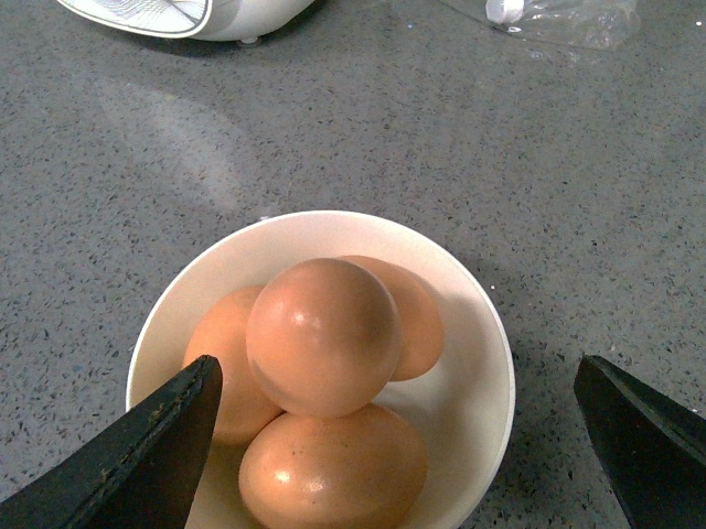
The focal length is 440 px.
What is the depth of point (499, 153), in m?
0.26
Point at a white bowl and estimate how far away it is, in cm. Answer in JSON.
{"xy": [459, 405], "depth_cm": 15.0}
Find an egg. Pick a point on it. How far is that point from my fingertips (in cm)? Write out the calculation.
Where the fingertips would meet: pixel (388, 368), depth ≈ 10.0 cm
Egg: pixel (351, 471), depth ≈ 11.9 cm
Ahead = object depth - fingertip depth = 11.9 - 10.0 = 1.9 cm
Right of the fingertips ≈ -0.9 cm
Down from the fingertips ≈ 3.3 cm
Straight-line distance = √(ahead² + right² + down²) = √(1.9² + (-0.9)² + 3.3²) = 3.9 cm
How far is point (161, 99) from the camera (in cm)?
28.3
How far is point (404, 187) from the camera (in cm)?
24.0
